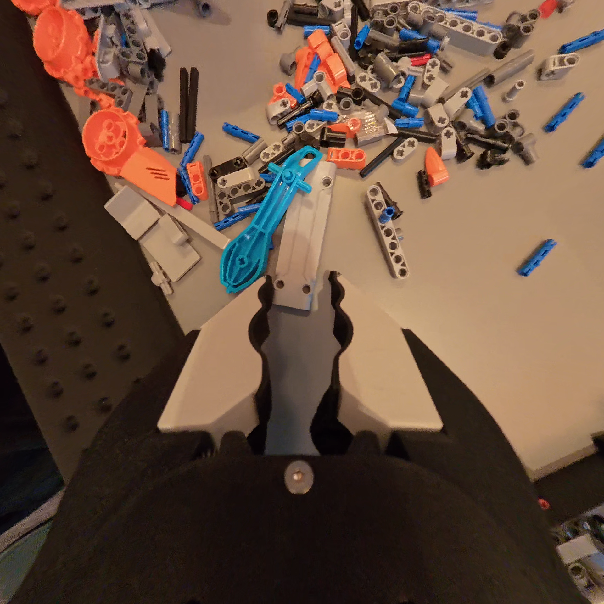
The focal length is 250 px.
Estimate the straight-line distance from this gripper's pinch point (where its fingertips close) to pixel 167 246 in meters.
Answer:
0.090

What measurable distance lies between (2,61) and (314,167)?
0.206 m

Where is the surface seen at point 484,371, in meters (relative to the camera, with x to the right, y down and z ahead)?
(0.105, 0.040, 0.146)

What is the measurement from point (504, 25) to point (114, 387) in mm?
303

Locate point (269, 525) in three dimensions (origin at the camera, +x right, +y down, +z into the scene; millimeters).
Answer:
(-6, 38, 43)

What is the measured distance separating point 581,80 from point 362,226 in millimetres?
146

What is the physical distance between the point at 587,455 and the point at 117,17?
0.388 metres

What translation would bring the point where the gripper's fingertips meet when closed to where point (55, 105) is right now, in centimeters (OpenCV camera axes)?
(-15.9, -11.1, 1.0)

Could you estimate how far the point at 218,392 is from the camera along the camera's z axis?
70 mm

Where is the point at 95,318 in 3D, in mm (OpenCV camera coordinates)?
(-120, 10, 148)

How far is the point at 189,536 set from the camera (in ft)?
0.137

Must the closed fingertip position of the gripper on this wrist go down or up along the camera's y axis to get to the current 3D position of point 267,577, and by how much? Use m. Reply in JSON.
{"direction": "down", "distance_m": 0.056}

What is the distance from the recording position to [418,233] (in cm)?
15.1

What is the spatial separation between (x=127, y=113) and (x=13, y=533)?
414 mm

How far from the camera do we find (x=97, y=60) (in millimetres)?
151

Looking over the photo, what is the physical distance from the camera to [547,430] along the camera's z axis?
0.465 feet

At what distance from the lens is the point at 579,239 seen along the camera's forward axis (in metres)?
0.142

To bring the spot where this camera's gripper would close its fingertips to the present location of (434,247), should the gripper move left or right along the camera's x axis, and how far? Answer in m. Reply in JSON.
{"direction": "right", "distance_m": 0.078}

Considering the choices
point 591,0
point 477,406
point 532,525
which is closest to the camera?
point 532,525

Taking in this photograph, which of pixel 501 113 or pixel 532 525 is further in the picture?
pixel 501 113

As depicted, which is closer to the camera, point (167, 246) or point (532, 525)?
point (532, 525)

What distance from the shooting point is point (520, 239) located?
0.477ft

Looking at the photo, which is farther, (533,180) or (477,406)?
(533,180)

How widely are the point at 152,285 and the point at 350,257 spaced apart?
0.409 feet

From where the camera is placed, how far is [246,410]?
68 mm

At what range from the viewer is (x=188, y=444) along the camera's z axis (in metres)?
0.058

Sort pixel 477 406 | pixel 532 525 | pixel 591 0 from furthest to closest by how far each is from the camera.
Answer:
pixel 591 0
pixel 477 406
pixel 532 525
